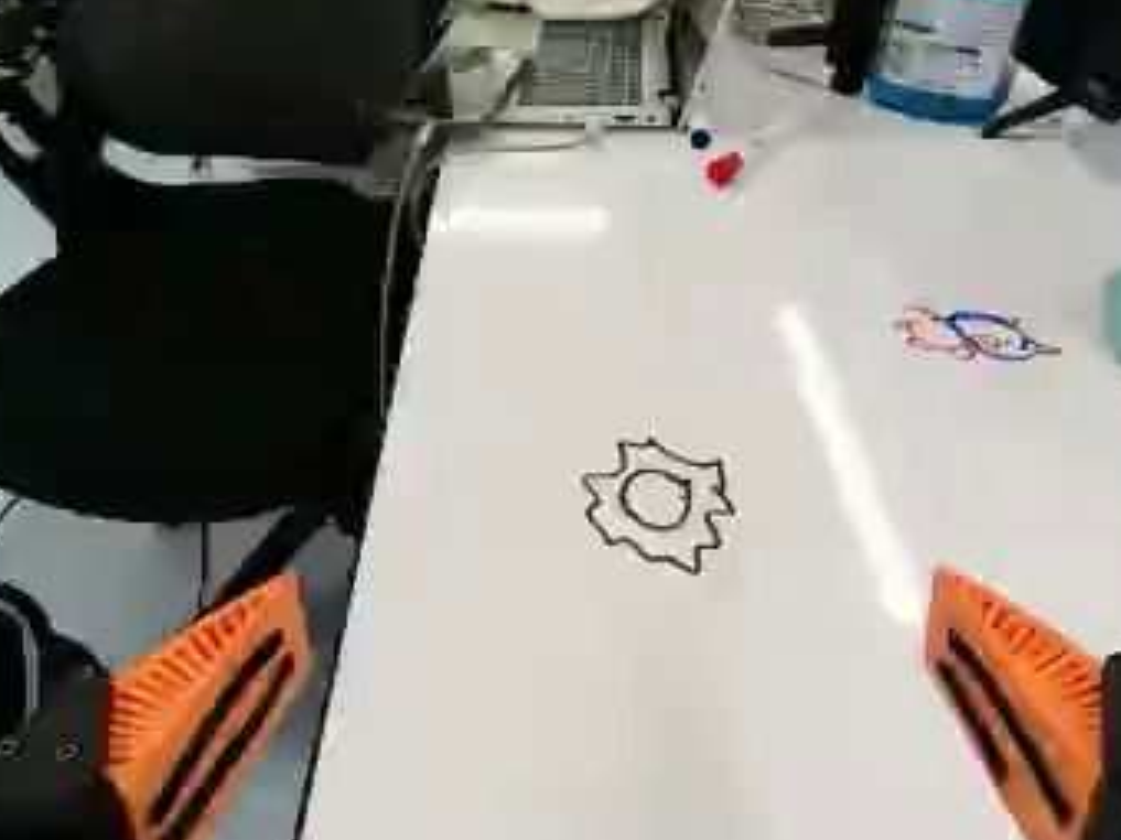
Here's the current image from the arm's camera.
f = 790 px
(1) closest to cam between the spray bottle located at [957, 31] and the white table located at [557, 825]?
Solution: white table
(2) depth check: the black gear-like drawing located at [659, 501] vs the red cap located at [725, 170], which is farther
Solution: red cap
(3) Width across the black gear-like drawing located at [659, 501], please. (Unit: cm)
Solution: 6.0
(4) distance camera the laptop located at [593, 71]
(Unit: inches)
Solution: 27.8
